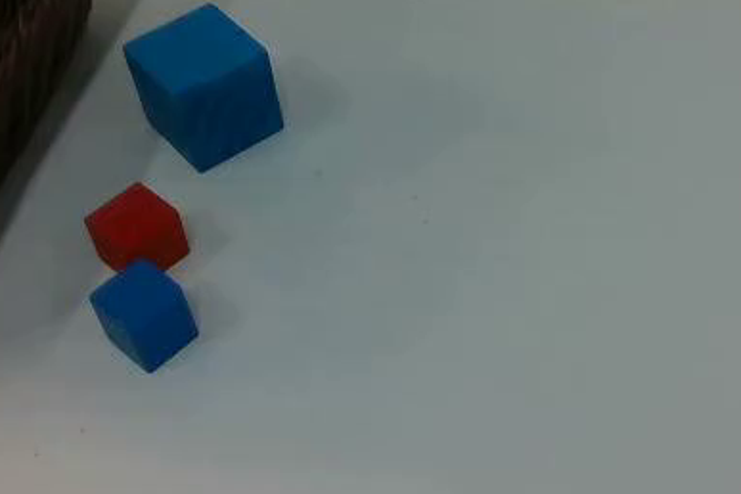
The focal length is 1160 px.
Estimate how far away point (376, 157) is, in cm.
56.8
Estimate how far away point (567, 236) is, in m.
0.53
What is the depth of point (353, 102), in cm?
59.6
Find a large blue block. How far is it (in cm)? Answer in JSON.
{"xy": [203, 85], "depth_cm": 53.0}
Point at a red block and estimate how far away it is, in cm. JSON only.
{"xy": [136, 228], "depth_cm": 50.8}
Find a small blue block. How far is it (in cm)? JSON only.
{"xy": [144, 314], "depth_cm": 47.3}
